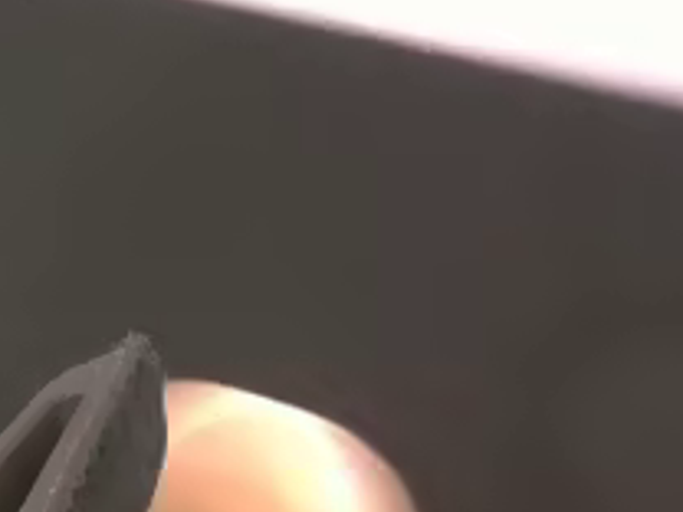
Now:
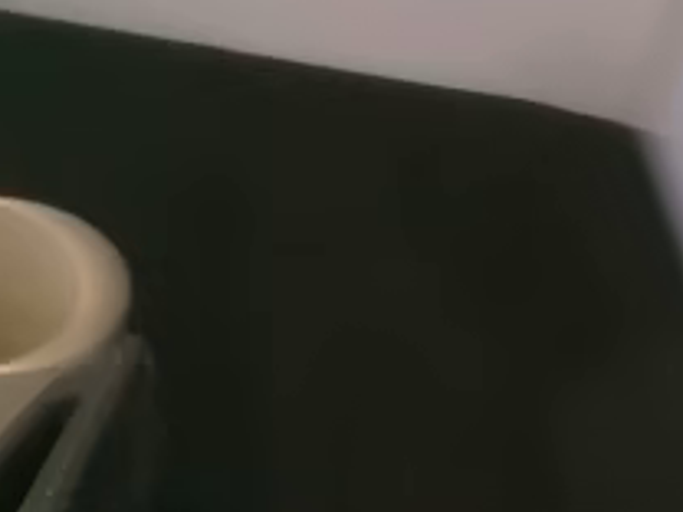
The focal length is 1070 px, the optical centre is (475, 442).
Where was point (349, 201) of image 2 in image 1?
[569, 278]
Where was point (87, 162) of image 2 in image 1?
[295, 227]
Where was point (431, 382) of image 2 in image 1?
out of view
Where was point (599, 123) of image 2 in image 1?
out of view
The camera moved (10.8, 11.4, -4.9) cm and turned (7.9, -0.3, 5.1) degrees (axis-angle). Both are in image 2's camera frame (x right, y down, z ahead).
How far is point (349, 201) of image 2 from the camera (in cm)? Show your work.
In image 1: (569, 278)
Lens distortion: small
Without the rotation = (569, 278) rotated by (-7.9, 0.3, -5.1) degrees = (565, 419)
Shift in y = 419 - 201 = 218 px
Pixels from centre = 419 - 442 = -23 px
Depth = (focal length * move down - pixels from centre * move ahead) / shift = (1070 * 11.4 - (-23) * (-4.9)) / 218 = (12198 - 112.7) / 218 = 12085.3 / 218 = 55.4 cm
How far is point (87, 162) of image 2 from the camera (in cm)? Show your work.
In image 1: (295, 227)
Lens distortion: small
Without the rotation = (295, 227) rotated by (-7.9, 0.3, -5.1) degrees = (292, 393)
Shift in y = 393 - 162 = 231 px
Pixels from centre = 393 - 442 = -49 px
Depth = (focal length * move down - pixels from centre * move ahead) / shift = (1070 * 11.4 - (-49) * (-4.9)) / 231 = (12198 - 240.1) / 231 = 11957.9 / 231 = 51.8 cm
